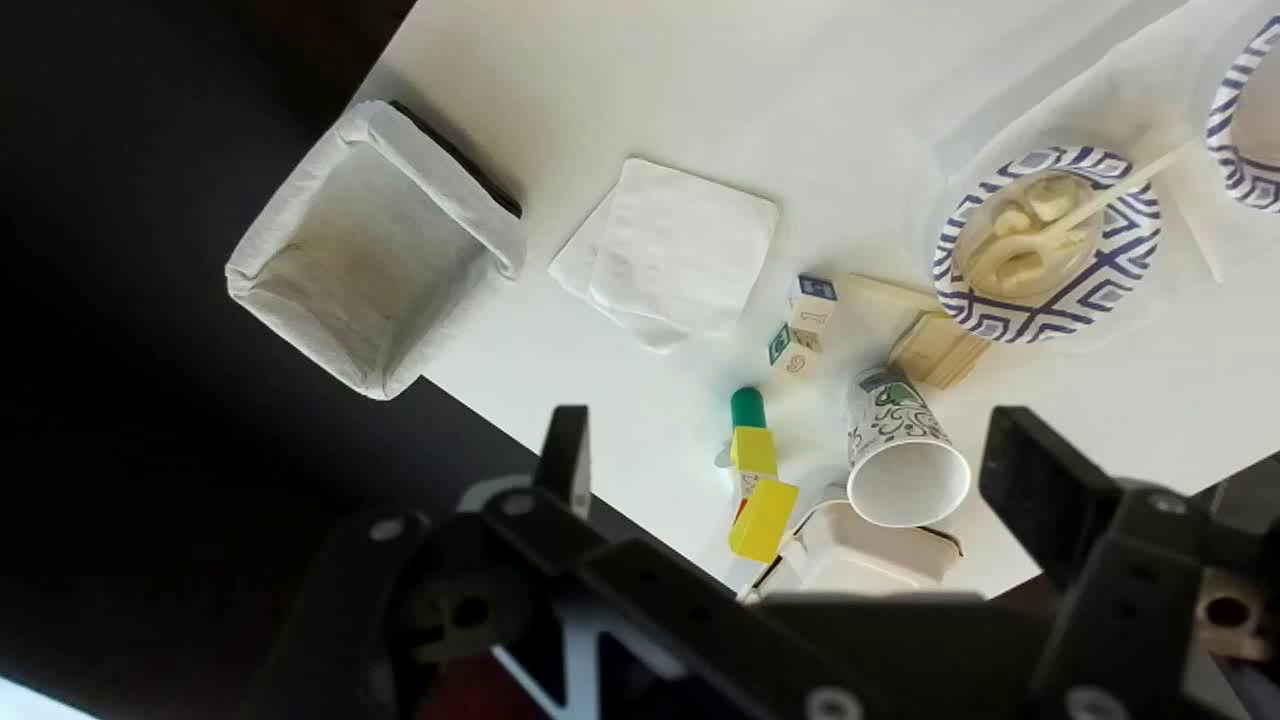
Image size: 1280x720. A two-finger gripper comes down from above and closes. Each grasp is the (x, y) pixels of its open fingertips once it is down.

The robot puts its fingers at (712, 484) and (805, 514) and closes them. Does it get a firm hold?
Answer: Yes

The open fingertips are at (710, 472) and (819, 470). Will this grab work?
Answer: Yes

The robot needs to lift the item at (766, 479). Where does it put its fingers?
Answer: [[721, 479], [807, 483]]

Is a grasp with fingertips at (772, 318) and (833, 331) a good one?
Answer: Yes

